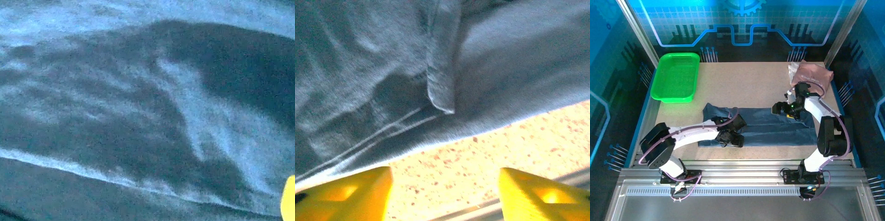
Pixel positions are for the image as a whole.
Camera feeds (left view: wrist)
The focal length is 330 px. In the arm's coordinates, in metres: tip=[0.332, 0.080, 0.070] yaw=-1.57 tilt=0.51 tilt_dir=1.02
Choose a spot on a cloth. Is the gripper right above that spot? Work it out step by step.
Cloth: pixel (96, 92)
Going straight down, the gripper lands at: (175, 125)
Offset right in the image ≈ -0.039 m
Offset up in the image ≈ 0.011 m
Image right, in the arm's axes = (cos(yaw), sin(yaw)) = (cos(-1.57), sin(-1.57)) = (0.001, -1.000)
Image up, in the arm's axes = (-sin(yaw), cos(yaw)) = (1.000, 0.001)
Move = offset right · image right + offset up · image up = -0.039 · (0.001, -1.000) + 0.011 · (1.000, 0.001) = (0.011, 0.039) m
Goal = tip + move = (0.332, 0.080) + (0.011, 0.039) = (0.343, 0.119) m
Distance to move = √(0.011² + 0.039²) = 0.041 m
Lined up (within 0.02 m)? 0.041 ≥ 0.02, so no
